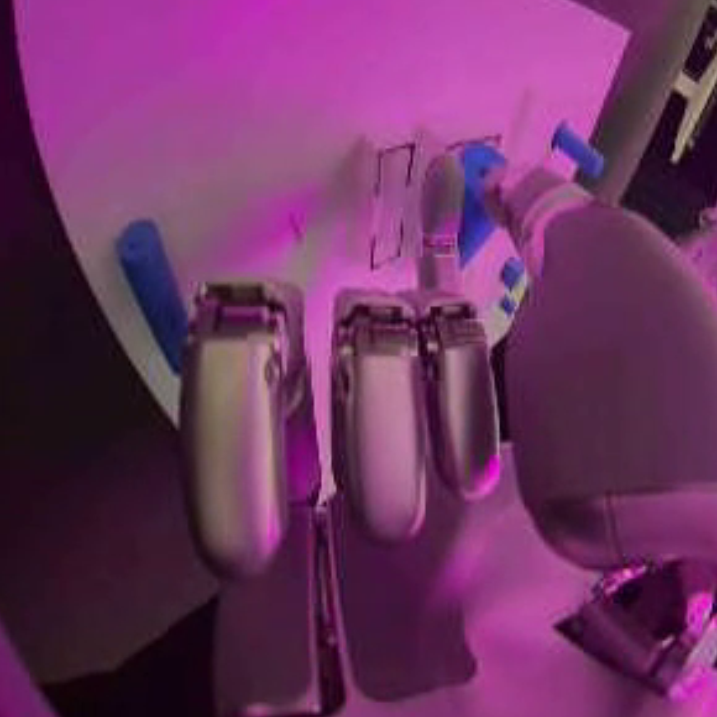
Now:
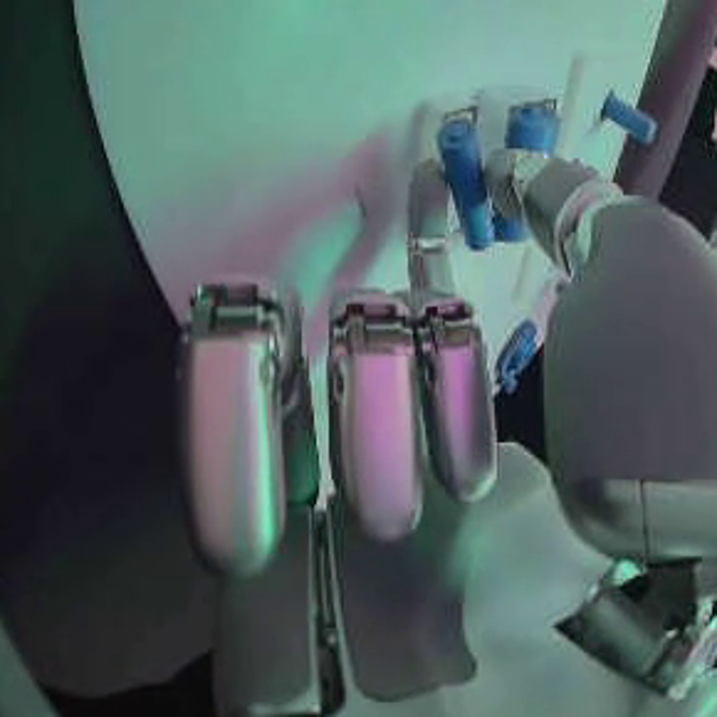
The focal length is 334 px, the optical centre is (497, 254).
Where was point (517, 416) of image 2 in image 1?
hidden
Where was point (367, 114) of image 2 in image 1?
[313, 147]
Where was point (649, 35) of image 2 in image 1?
[608, 69]
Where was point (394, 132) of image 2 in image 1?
[339, 163]
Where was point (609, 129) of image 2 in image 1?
[558, 159]
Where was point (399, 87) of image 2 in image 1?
[346, 122]
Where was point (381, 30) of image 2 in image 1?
[331, 68]
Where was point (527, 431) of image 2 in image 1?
hidden
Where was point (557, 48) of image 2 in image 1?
[510, 82]
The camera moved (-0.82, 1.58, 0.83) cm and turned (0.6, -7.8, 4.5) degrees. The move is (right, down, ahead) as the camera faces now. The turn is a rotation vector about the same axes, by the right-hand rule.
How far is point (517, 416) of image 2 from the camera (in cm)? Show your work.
Match in image 1: hidden, so can't triangulate
Estimated depth ≈ 44.1 cm
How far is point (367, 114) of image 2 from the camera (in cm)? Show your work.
Match in image 1: (313, 147)
Lens distortion: too large to triangulate
Estimated depth ≈ 11.8 cm
